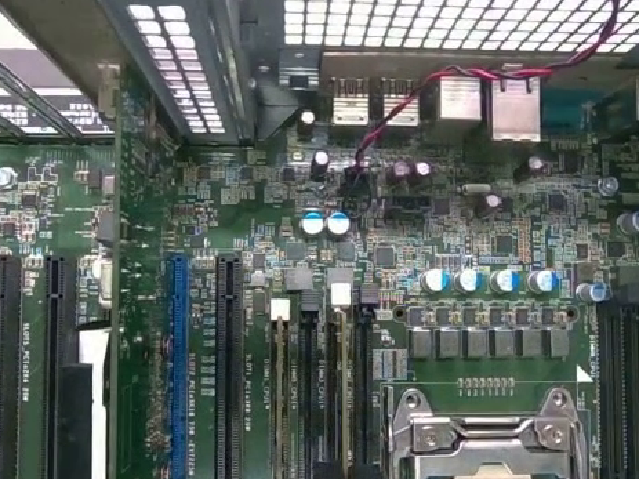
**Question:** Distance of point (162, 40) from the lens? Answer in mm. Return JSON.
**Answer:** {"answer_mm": 128}

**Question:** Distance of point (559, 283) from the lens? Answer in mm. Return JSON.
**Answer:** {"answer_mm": 209}

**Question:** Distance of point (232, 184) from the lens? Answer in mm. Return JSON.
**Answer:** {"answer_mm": 207}

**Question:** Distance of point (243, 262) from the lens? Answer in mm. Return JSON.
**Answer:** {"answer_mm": 203}

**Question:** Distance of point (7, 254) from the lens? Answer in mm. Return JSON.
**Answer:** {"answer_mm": 197}

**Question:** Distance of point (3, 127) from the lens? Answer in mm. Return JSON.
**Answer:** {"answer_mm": 190}

